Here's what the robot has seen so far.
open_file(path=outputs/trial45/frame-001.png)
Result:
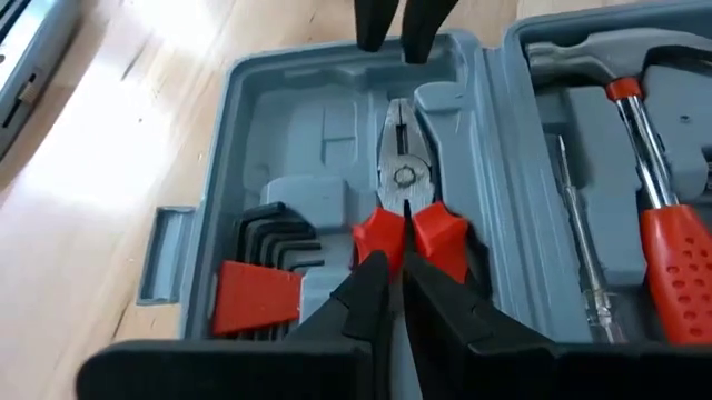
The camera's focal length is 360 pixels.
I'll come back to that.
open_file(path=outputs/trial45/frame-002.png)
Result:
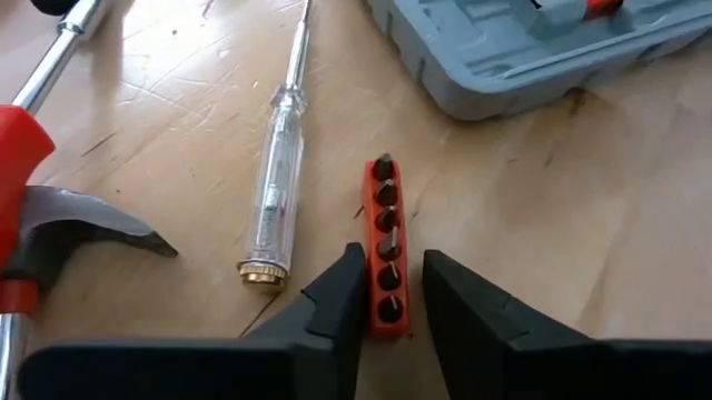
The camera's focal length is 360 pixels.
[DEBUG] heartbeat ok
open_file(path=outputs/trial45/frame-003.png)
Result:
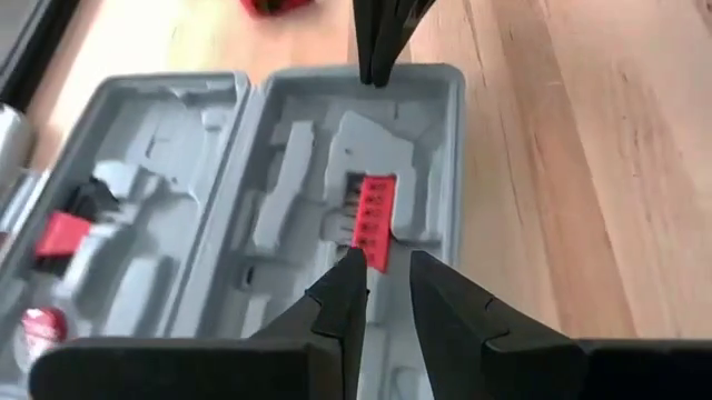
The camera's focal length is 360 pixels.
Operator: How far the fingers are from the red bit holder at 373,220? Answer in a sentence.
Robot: I'd put it at 6.7 centimeters.
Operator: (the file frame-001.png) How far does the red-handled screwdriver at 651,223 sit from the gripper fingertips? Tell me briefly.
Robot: About 9.6 centimeters from the red-handled screwdriver at 651,223.
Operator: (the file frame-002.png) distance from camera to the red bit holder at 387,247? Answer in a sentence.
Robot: The depth is 9.9 centimeters.
